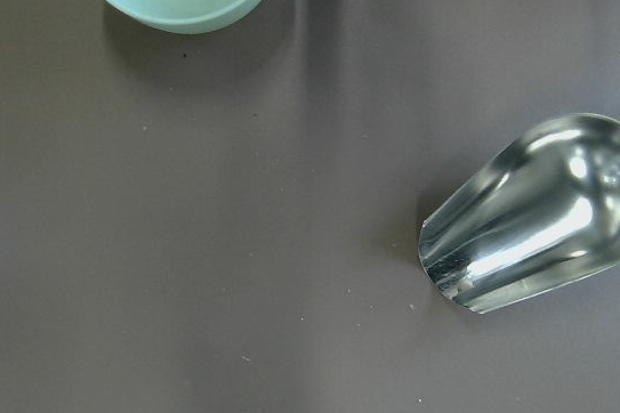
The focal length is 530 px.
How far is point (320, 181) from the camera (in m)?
0.363
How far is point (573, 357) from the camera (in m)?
0.351
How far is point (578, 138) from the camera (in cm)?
32.2
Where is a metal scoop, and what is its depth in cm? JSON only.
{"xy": [565, 203], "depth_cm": 32.4}
